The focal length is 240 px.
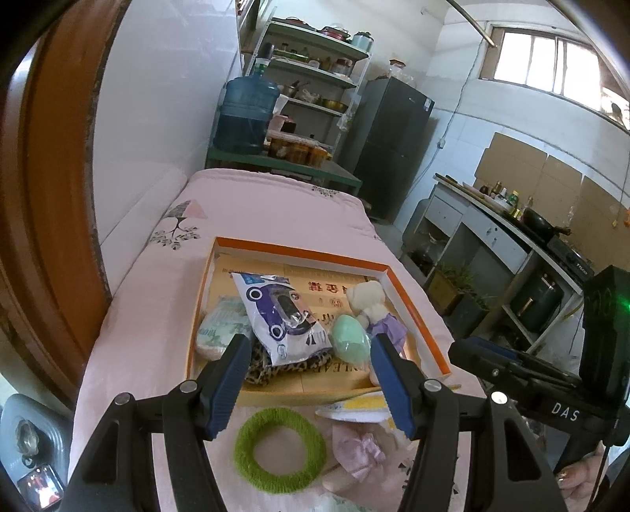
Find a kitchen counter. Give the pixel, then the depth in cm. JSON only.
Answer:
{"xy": [504, 225], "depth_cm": 91.8}

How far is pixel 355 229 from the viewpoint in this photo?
0.614 metres

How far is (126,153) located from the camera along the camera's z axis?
7.99 inches

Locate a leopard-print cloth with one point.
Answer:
(276, 368)

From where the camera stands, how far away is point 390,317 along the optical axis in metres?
0.288

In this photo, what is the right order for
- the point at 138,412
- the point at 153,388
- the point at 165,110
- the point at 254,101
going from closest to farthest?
1. the point at 138,412
2. the point at 153,388
3. the point at 165,110
4. the point at 254,101

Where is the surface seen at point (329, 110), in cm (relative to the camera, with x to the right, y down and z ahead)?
(15.5, -150.2, 183.2)

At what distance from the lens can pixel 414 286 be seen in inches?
18.73

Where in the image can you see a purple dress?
[390,330]

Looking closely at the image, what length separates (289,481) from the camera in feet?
0.413

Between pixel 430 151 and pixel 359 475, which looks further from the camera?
pixel 430 151

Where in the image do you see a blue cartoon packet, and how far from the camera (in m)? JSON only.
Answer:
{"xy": [280, 315], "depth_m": 0.215}

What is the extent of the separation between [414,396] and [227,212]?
19.27 inches

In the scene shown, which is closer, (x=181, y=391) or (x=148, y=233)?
(x=181, y=391)

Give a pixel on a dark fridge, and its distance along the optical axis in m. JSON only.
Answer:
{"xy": [388, 146], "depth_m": 1.989}

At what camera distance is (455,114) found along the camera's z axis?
1.659m

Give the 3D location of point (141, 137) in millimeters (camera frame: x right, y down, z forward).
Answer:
(-237, -191, 232)

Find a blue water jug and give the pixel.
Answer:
(246,114)

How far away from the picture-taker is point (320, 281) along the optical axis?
37.1cm

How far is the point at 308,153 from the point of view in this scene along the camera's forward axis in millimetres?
1112

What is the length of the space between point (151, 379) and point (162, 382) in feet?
0.039

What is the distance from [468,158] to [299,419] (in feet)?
7.640

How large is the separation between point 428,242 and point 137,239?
5.688 ft
